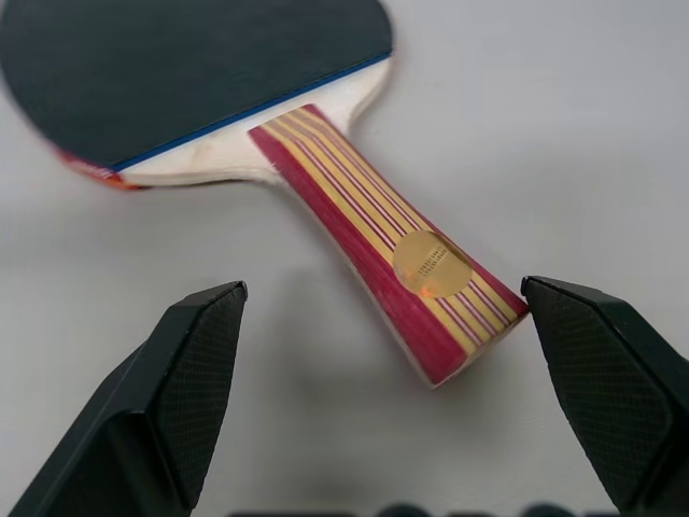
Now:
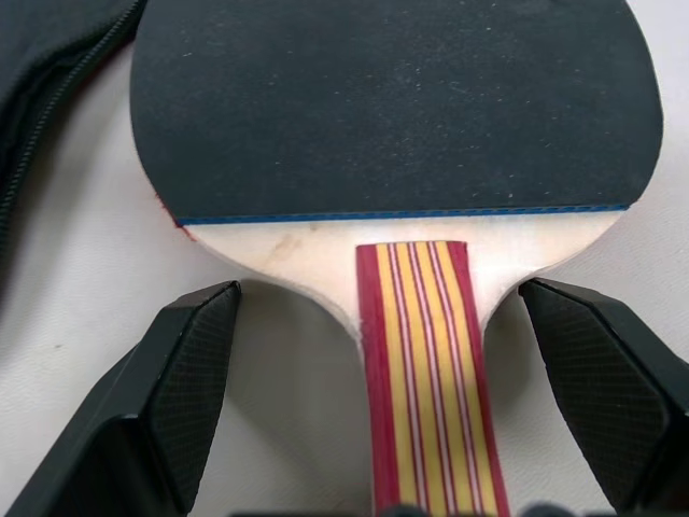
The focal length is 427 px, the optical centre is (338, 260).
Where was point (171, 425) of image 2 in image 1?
on the gripper
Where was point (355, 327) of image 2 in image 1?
moved
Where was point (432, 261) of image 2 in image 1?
moved
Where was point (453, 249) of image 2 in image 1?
moved
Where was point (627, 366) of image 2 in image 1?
on the gripper
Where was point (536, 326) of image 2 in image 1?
on the gripper
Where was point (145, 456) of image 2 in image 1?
on the gripper
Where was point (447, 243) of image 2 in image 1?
moved
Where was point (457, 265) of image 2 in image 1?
moved
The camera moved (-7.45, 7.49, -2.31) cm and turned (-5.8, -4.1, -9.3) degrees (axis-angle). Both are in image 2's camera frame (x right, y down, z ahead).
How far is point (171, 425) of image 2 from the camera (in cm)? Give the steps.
Same point in image 1: it moves with the camera, so can't triangulate
Depth ≈ 6.5 cm
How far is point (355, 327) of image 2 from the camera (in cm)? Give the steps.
Same point in image 1: it moved, so can't triangulate
Depth ≈ 8.3 cm
